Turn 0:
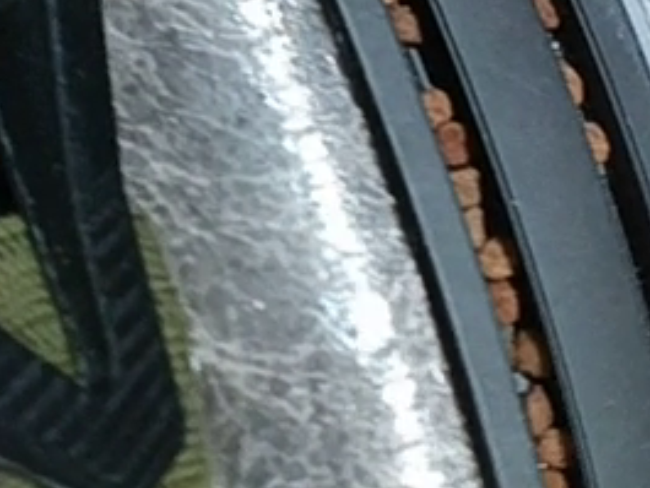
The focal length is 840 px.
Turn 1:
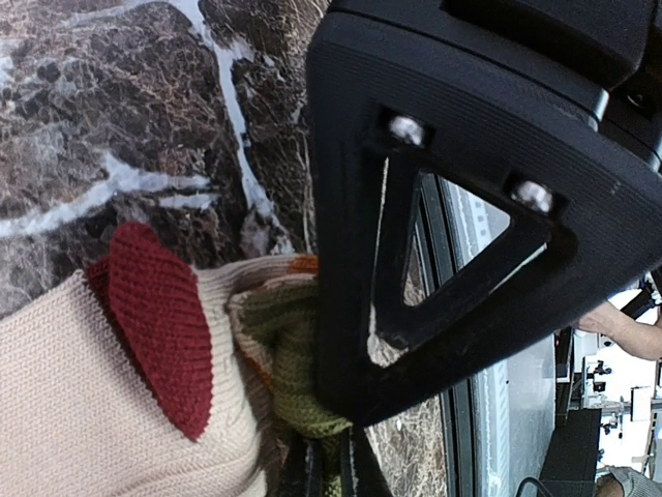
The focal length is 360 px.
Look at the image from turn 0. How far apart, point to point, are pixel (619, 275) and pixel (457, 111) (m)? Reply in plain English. About 0.042 metres, straight-line.
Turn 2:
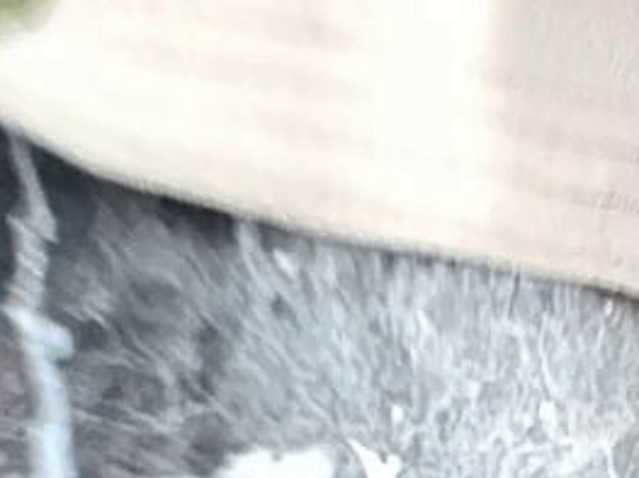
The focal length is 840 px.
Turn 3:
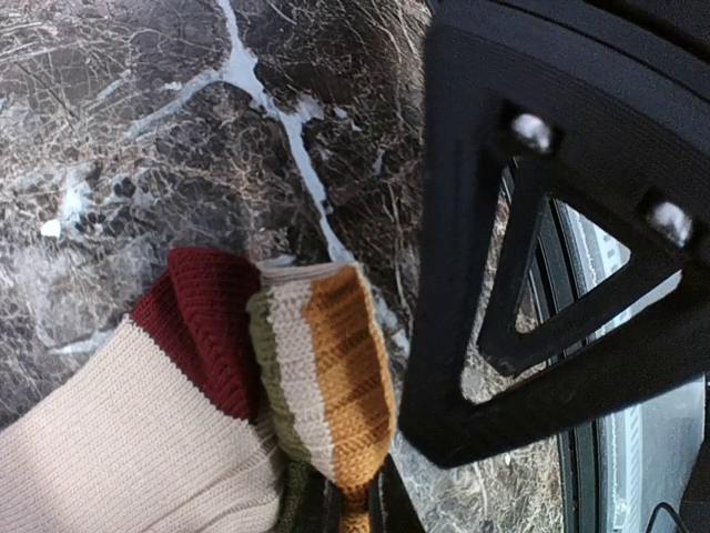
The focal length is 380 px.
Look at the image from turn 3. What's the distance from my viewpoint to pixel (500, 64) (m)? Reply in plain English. About 0.040 metres from the camera.
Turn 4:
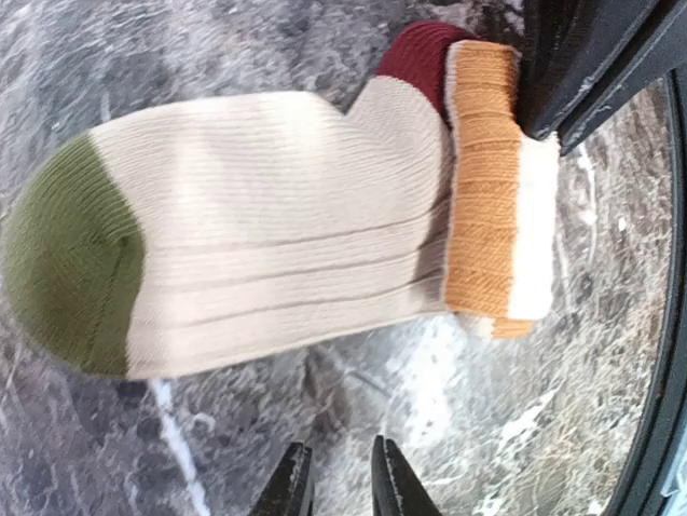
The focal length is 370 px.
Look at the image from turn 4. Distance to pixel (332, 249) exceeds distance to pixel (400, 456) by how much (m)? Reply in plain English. Depth difference is 0.022 metres.
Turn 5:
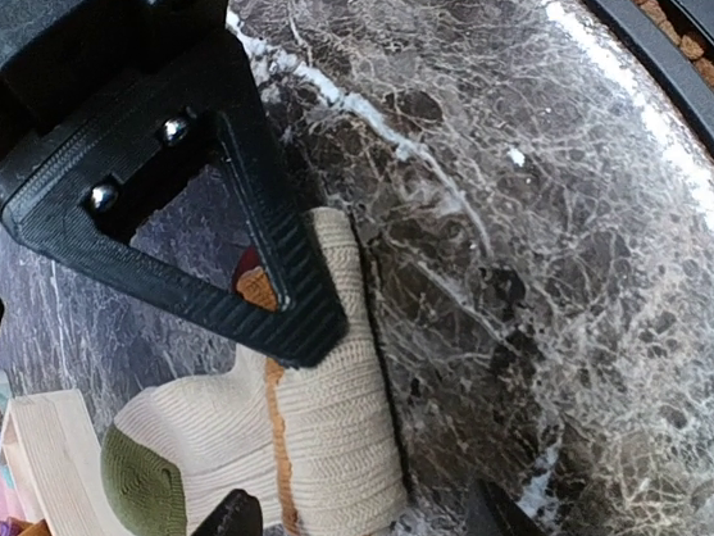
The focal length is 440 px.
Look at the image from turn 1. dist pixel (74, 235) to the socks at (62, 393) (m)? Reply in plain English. 0.033 metres
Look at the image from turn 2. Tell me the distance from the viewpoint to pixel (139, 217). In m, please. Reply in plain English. About 0.122 metres from the camera.
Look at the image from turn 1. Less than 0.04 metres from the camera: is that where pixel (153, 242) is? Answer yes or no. No.
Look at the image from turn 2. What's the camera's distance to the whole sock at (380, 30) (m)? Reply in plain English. It's 0.131 metres away.
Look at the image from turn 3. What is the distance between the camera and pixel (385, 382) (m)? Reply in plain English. 0.085 metres.
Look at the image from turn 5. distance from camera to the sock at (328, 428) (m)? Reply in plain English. Looks like 0.104 metres.
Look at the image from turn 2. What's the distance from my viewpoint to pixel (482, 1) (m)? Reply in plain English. 0.136 metres.
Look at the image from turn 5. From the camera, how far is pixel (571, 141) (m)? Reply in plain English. It's about 0.096 metres away.
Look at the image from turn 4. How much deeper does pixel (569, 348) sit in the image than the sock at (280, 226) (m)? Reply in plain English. Around 0.027 metres deeper.
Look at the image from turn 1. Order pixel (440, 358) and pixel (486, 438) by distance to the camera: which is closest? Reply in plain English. Going with pixel (440, 358).
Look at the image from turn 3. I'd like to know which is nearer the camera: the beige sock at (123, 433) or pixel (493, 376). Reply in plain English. The beige sock at (123, 433).
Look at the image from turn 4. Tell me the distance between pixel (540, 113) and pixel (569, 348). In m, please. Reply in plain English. Looks like 0.090 metres.
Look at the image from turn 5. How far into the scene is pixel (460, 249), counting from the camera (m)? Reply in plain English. Its depth is about 0.112 metres.
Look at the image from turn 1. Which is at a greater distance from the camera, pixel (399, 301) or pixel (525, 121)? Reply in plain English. Pixel (399, 301) is the farther one.
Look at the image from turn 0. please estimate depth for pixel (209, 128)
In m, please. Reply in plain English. Somewhere near 0.137 metres.
